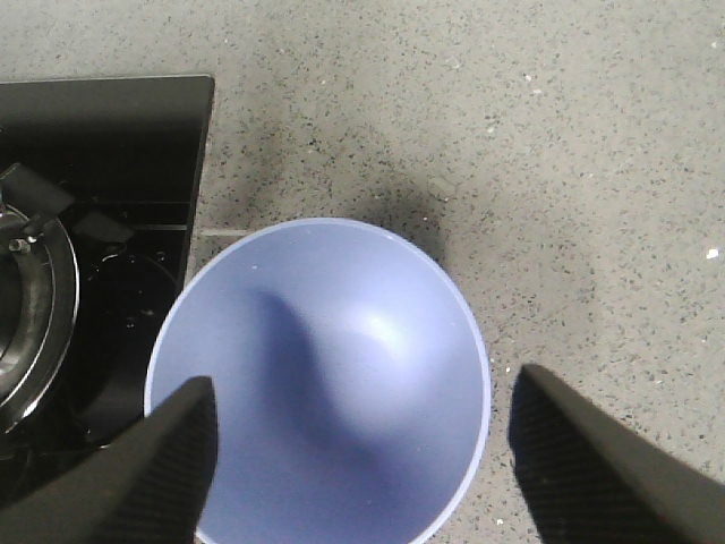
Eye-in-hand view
is the point at x=202, y=399 more distant from the lens than the point at x=679, y=262
Yes or no?
No.
Please report the distance between the lens and the point at x=36, y=421. Use m. Number only.
0.323
Need depth of the point at x=116, y=330 from the camera. Use m. Number only.
0.332
If you measured straight from the point at x=283, y=67 to the point at x=116, y=330 with a ruler, what would you get (m)? Number only.
0.198
I want to know how far the point at x=492, y=153 is from the camera. Use m. Number only.
0.328
Which sits further from the lens, the point at x=365, y=400 or the point at x=283, y=67?
point at x=283, y=67
How long would a straight line from the point at x=679, y=262 to the point at x=365, y=400 be (m)? Number only.
0.181
